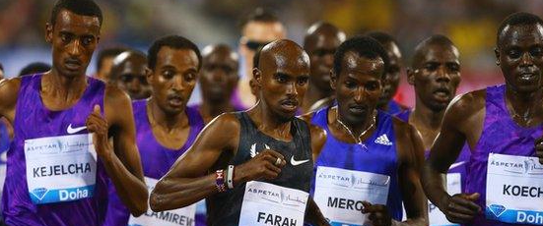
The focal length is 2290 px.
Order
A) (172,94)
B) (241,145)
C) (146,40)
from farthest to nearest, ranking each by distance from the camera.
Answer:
1. (146,40)
2. (172,94)
3. (241,145)

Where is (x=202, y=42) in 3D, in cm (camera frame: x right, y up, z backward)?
(-109, 111, -3621)

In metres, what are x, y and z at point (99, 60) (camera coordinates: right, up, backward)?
(-1.47, 0.45, -19.55)

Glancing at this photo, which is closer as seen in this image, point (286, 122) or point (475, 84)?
point (286, 122)

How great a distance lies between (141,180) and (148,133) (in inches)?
69.7

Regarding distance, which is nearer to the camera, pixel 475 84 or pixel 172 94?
pixel 172 94

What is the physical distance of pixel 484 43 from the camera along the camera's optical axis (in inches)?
1408

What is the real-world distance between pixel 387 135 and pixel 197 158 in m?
2.17

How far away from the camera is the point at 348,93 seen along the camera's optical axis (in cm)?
1307

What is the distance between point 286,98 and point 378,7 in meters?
24.7

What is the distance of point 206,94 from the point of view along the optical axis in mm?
20153

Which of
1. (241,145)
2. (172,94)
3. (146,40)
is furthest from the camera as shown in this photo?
(146,40)

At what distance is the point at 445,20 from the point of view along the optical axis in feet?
118

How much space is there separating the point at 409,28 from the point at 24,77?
22307mm

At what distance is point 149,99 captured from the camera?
15.7m

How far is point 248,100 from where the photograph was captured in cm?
2331

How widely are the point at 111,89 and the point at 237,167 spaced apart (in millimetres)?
2400

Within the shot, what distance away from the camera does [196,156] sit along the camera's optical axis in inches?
447

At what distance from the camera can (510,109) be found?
41.0 feet

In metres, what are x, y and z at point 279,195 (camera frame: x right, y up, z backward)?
(0.04, -0.42, -11.56)

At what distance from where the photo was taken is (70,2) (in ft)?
43.2

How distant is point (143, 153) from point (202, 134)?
11.7 ft

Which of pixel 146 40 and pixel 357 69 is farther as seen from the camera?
pixel 146 40
